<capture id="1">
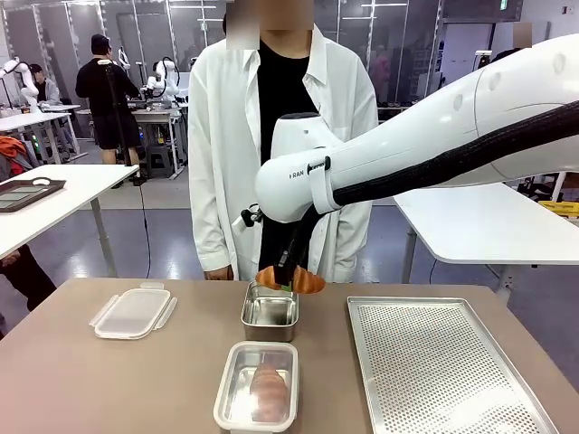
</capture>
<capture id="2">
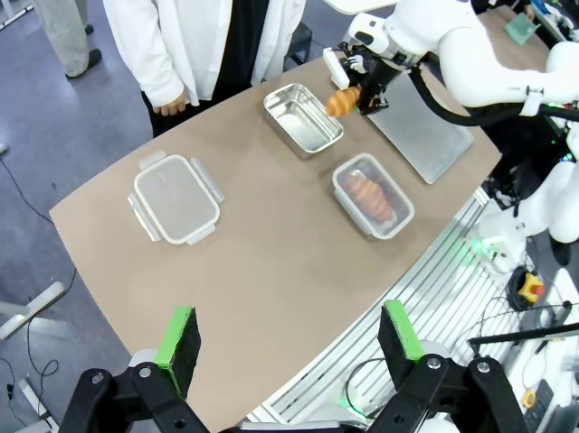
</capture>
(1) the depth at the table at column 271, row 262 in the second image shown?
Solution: 670mm
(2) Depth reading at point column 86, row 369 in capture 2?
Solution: 1252mm
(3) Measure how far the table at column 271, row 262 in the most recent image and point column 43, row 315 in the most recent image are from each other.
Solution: 1393mm
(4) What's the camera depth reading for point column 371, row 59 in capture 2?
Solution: 496mm
